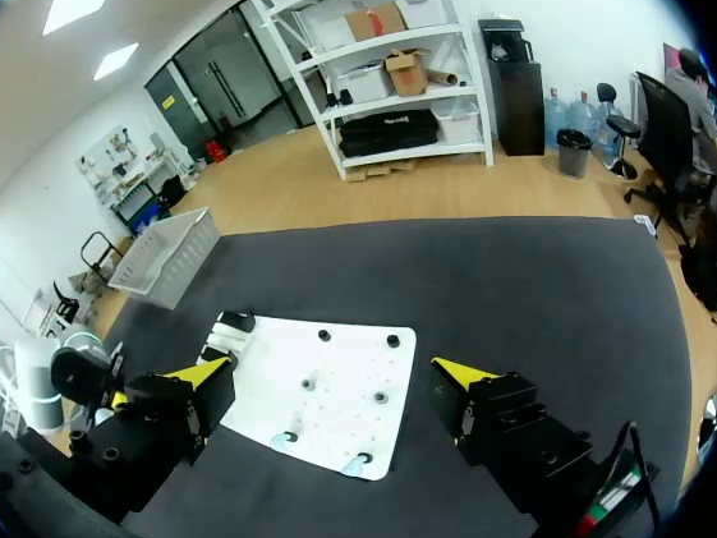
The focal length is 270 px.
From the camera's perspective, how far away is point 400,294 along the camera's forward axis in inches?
12.56

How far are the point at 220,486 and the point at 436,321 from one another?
32.1 cm

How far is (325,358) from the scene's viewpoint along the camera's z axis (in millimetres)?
287

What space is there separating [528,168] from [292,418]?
1.958 m

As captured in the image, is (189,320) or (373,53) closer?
(189,320)

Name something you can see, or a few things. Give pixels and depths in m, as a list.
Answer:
- box (180, 254): 0.466 m
- board (318, 399): 0.256 m

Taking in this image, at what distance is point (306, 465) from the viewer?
8.47 inches

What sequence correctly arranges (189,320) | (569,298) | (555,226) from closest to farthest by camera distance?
(569,298) → (555,226) → (189,320)

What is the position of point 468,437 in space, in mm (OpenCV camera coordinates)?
(36, 54, 70)

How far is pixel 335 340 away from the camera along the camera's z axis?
0.299m

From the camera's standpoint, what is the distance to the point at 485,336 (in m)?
0.250

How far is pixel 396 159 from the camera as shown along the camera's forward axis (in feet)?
6.134

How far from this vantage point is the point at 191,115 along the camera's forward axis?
11.444 feet

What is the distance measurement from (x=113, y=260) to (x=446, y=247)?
4071mm

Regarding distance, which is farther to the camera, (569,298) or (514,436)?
(569,298)

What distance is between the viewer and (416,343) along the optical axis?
272mm

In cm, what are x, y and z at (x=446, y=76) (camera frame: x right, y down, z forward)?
(57.5, -120.3, 131.3)

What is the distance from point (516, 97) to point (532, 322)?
1847 mm
